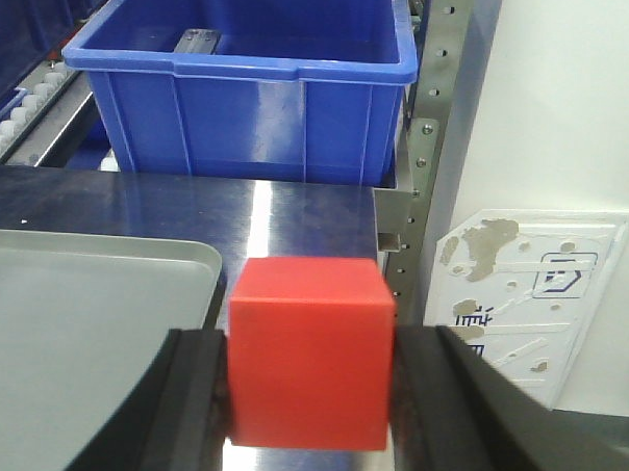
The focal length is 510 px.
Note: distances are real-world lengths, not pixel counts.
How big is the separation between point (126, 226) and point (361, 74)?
0.869 feet

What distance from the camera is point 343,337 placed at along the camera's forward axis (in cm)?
10.2

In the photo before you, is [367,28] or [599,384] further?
[599,384]

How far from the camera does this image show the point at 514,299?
904mm

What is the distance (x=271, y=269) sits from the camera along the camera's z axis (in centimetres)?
11.9

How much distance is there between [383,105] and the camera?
0.518 meters

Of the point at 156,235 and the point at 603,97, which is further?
the point at 603,97

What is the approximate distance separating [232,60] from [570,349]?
82.0cm

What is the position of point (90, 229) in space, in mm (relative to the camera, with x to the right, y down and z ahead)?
(-210, -6, 486)

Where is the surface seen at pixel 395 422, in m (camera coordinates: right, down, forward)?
(0.016, 0.038, 0.105)

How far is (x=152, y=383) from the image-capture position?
0.092m

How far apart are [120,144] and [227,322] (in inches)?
10.92

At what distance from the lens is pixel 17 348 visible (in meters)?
0.364

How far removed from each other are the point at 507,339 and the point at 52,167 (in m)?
0.788

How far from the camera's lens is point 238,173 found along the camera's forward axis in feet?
1.923

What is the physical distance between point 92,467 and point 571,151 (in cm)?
81.8

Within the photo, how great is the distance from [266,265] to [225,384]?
3.1cm

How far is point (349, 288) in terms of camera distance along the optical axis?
10.6 cm

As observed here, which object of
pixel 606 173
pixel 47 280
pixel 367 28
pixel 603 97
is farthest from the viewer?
pixel 367 28

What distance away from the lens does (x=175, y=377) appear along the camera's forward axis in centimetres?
9.4

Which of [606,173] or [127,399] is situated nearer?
[127,399]

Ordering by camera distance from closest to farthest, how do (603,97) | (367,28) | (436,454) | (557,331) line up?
(436,454) → (603,97) → (367,28) → (557,331)

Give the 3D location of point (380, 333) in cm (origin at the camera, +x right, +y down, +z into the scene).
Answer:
(1.3, 1.9, 10.2)
